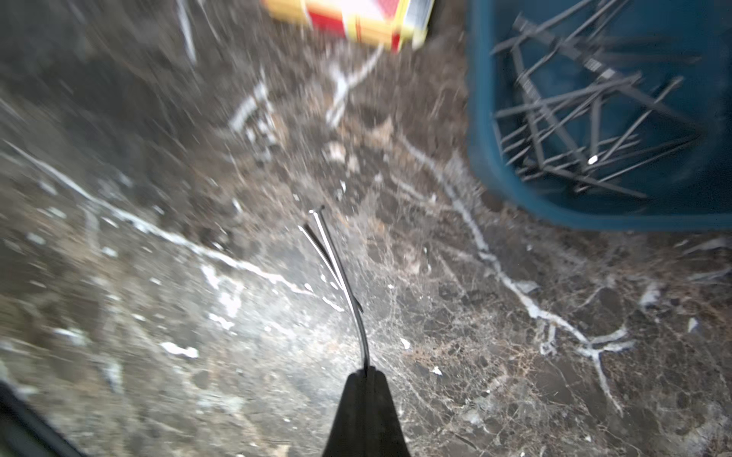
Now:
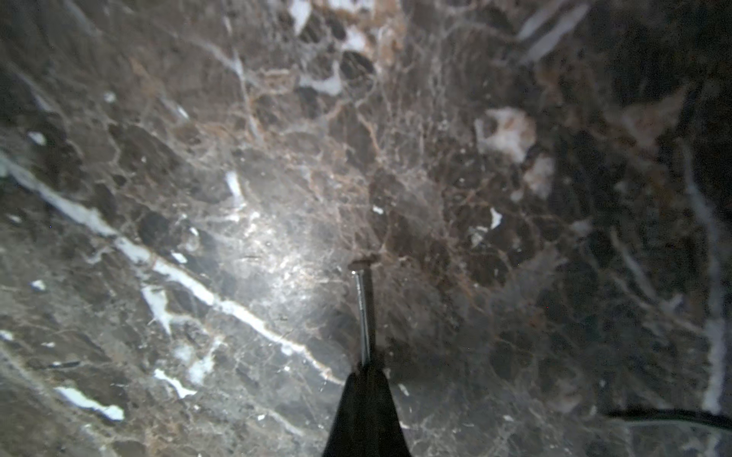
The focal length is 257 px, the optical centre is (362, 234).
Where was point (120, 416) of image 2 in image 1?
[195, 354]
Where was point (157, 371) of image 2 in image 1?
[211, 315]
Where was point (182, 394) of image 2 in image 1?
[226, 327]
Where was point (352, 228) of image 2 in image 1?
[288, 208]
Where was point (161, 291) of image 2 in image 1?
[210, 265]
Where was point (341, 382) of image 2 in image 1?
[302, 291]
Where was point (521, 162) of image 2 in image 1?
[344, 160]
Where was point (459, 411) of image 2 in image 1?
[365, 290]
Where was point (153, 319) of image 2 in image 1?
[208, 283]
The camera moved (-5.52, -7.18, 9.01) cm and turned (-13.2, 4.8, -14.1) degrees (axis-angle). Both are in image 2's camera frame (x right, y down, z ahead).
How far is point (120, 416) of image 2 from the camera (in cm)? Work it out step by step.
Match in image 1: (195, 354)
Lens distortion: small, but non-square pixels can throw off triangulation
Depth by eye: about 11.6 cm
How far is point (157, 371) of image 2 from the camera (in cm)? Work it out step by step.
Match in image 1: (211, 315)
Lens distortion: small, but non-square pixels can throw off triangulation
Depth by eye: about 10.6 cm
